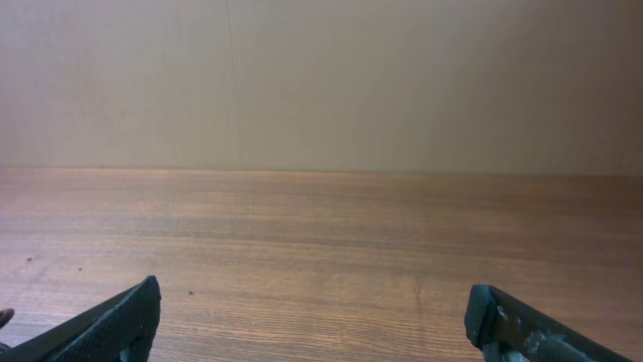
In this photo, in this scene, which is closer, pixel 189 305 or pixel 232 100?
pixel 189 305

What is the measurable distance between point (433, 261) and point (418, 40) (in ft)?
1.153

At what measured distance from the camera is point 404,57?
0.538m

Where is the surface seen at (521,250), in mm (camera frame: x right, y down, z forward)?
(253, 88, 401)

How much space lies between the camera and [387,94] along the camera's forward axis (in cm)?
56.7

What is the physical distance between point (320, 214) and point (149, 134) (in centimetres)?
40.3

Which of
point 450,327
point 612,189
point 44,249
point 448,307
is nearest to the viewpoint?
point 450,327

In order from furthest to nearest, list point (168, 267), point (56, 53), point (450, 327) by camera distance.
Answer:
point (56, 53) → point (168, 267) → point (450, 327)

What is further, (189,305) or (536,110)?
(536,110)

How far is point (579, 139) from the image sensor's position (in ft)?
1.850

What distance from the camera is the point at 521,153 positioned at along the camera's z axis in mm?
586

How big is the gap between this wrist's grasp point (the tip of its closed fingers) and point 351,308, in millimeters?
257

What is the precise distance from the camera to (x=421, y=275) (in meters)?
0.370

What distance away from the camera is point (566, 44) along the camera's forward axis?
0.504m

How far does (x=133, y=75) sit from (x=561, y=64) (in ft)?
2.420

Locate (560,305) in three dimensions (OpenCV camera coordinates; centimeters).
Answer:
(24.3, 12.5, 32.4)

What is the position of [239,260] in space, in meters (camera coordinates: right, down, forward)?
(-0.097, 0.100, 0.402)

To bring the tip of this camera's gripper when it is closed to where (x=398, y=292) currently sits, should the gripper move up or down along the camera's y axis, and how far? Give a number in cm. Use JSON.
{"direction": "down", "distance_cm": 8.5}

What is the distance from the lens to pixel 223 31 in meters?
0.550

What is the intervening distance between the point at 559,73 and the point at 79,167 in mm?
935

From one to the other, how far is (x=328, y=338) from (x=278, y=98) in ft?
1.383

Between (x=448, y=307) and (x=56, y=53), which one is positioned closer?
(x=448, y=307)

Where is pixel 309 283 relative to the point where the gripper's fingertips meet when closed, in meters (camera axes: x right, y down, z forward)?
(-0.009, 0.080, 0.269)

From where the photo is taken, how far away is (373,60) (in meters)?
0.546

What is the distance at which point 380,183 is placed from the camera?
0.584m

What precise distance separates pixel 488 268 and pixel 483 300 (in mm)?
330

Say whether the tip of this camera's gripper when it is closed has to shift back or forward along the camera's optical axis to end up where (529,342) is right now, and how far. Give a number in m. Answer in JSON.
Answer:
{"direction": "back", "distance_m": 0.023}
